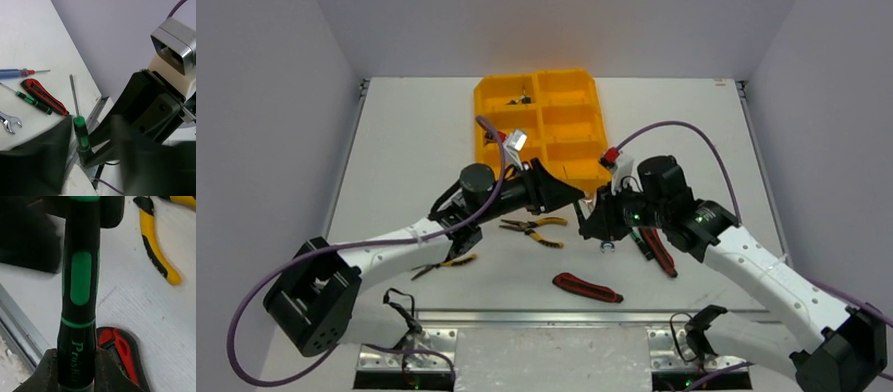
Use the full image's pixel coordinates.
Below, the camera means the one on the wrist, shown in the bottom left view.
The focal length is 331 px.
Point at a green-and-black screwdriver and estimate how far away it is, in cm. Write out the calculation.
Location: (77, 302)
Endpoints: (64, 252), (98, 254)
Size in pixels = √((98 − 64)² + (254 − 252)²) = 34 px
Actual size ≈ 1.1 cm
Distance from the camera = focal length × actual size ÷ size in pixels = 331 × 1.1 ÷ 34 = 10.7 cm
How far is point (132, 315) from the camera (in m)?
0.330
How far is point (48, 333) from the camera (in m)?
0.375
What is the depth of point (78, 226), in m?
0.102
